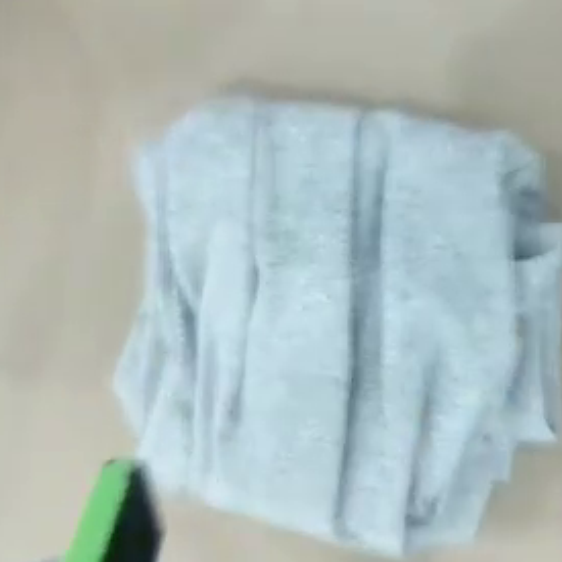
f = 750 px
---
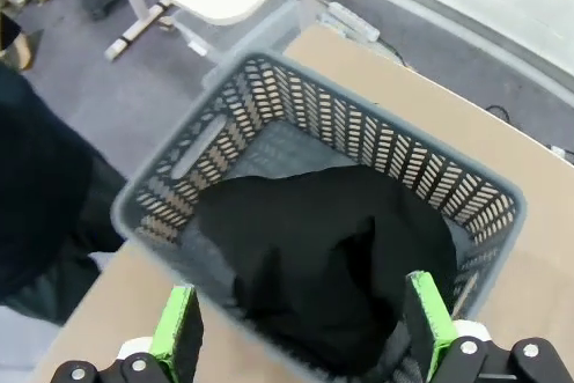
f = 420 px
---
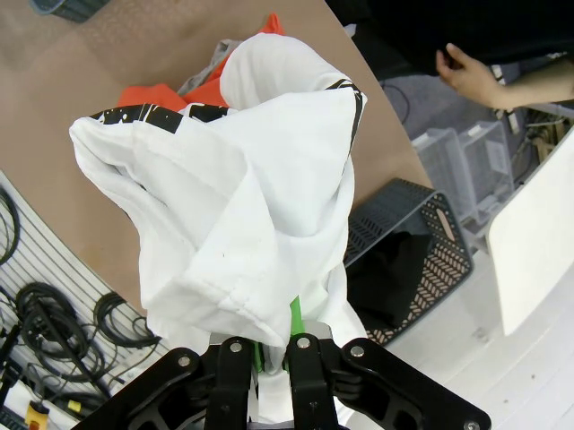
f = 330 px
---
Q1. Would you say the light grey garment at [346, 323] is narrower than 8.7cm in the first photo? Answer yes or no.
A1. No

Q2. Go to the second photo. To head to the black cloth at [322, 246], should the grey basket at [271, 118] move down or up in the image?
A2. Down

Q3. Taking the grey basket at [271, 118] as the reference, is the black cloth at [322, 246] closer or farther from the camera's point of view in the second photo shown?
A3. Closer

